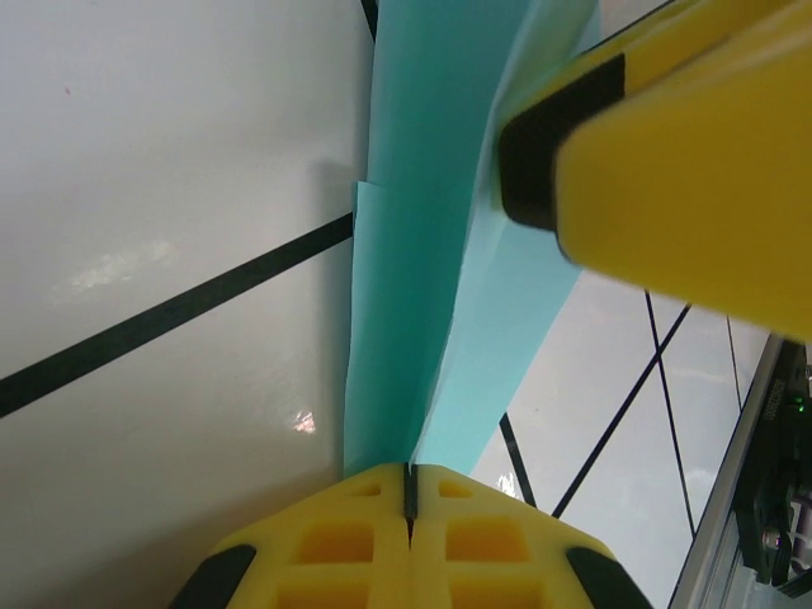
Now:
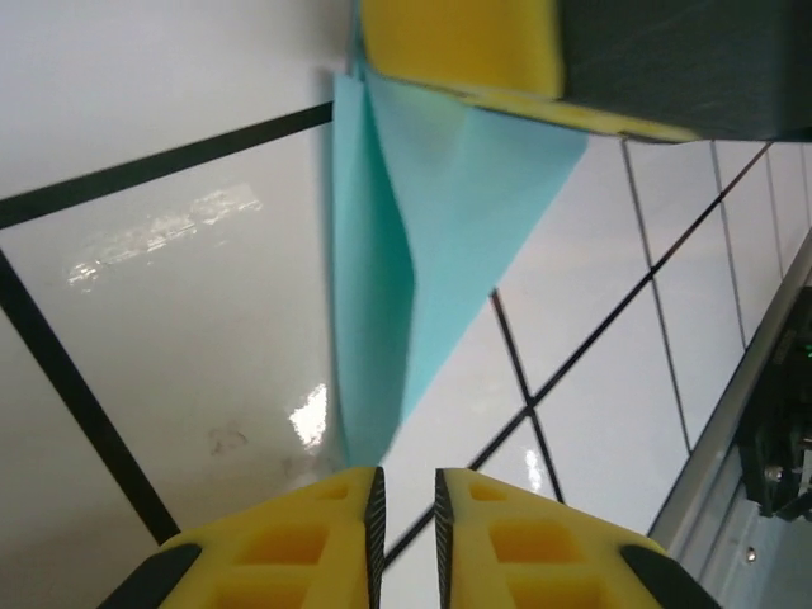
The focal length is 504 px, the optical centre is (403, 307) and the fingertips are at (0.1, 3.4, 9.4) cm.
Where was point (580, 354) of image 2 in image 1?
[599, 450]
